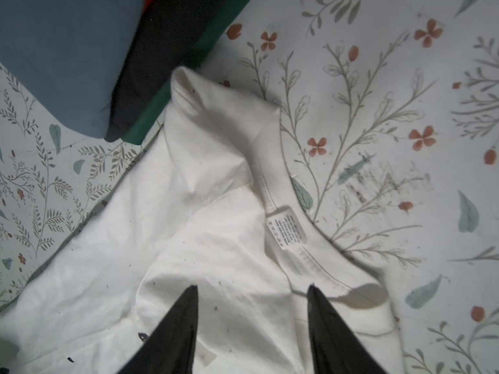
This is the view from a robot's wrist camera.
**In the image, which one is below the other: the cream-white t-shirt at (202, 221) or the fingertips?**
The fingertips

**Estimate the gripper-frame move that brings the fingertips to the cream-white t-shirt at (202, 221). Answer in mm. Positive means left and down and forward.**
(40, 27, 86)

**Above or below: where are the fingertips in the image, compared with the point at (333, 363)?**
Above

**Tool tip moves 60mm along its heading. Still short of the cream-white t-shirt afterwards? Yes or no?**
Yes

